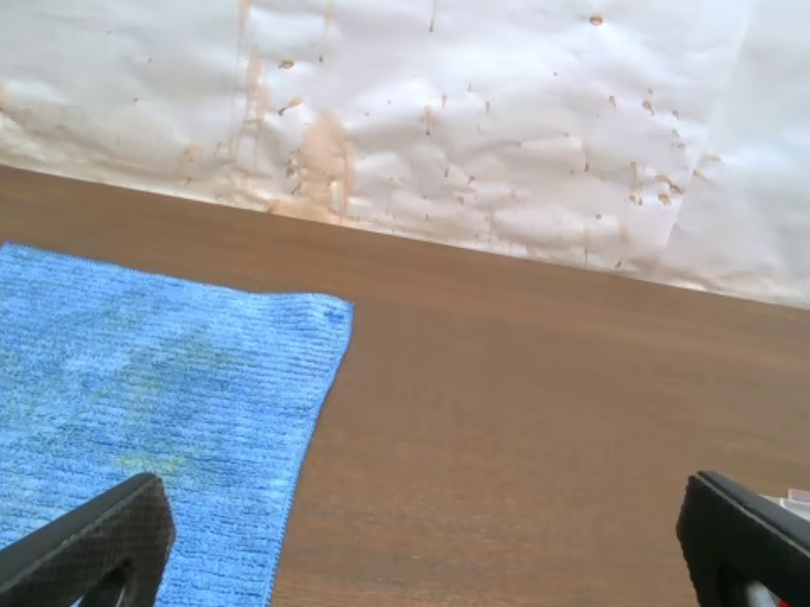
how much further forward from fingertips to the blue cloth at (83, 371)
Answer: ~20.8cm
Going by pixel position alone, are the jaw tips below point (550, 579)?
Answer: No
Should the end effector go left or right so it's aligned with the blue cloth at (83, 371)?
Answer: Left
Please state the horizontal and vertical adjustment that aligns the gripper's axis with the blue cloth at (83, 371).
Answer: Left: 22.4cm, down: 12.0cm
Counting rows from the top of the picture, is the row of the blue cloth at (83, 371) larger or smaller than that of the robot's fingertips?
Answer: Smaller
